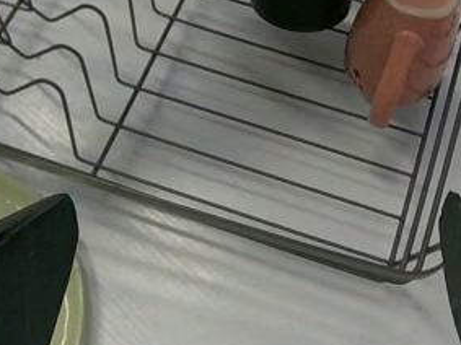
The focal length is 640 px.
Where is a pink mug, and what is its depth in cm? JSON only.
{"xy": [404, 28], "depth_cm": 36.1}
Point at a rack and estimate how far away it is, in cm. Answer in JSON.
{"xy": [21, 5], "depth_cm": 47.6}
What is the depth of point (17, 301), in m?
0.117
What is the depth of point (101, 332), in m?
0.381
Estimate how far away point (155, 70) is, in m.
0.458
